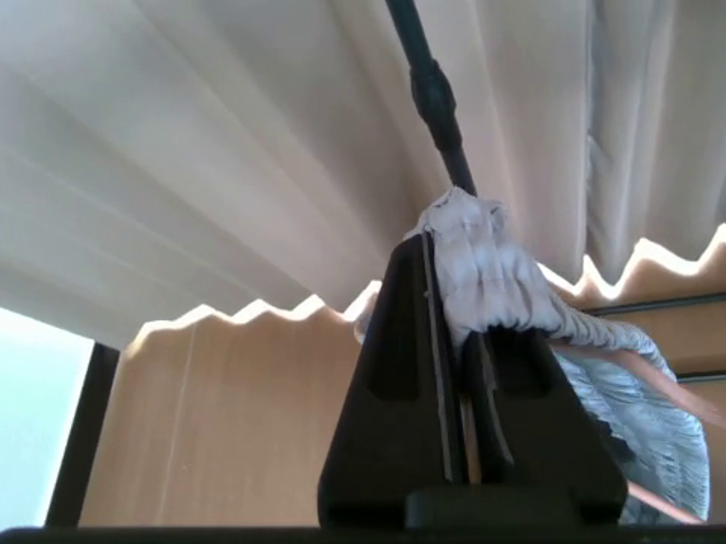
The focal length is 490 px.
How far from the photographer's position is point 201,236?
103.3 centimetres

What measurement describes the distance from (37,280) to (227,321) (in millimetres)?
539

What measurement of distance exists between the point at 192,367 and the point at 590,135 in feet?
4.143

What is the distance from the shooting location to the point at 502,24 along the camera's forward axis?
1.983 ft

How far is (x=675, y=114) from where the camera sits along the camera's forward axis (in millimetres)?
676

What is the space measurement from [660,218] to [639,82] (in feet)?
1.155

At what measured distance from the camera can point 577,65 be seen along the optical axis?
0.635m

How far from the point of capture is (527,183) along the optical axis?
2.840 feet

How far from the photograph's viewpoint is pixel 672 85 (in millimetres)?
638

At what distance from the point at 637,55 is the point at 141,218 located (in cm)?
85.9

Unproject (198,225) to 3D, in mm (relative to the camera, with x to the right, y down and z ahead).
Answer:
(-320, -90, 997)

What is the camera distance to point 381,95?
726 millimetres

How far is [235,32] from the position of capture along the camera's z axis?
25.11 inches

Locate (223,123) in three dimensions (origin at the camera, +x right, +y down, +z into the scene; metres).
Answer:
(-0.210, -0.225, 0.766)

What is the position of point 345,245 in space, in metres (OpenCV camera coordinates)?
(-0.037, -0.057, 1.077)

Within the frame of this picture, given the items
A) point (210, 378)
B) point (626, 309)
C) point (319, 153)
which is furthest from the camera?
point (210, 378)

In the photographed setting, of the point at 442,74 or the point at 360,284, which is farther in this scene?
the point at 360,284

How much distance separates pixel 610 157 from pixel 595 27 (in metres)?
0.248

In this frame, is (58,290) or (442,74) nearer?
(442,74)

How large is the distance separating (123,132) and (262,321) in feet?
2.662

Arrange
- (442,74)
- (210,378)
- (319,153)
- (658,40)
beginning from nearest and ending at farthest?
1. (442,74)
2. (658,40)
3. (319,153)
4. (210,378)

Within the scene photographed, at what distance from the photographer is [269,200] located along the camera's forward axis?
3.040 feet

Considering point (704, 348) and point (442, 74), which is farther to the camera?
point (704, 348)
